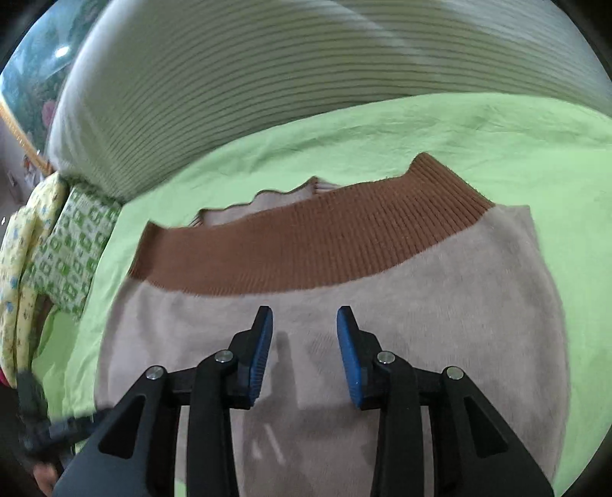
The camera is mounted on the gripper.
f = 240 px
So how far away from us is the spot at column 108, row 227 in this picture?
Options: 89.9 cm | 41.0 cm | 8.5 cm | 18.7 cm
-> 41.0 cm
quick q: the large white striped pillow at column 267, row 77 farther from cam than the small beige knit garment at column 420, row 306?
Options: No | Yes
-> Yes
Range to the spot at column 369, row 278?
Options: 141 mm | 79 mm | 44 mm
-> 141 mm
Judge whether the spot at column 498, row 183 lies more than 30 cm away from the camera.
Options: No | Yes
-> No
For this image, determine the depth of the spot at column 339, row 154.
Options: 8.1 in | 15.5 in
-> 8.1 in
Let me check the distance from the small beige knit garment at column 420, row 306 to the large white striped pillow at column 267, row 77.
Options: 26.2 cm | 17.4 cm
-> 26.2 cm
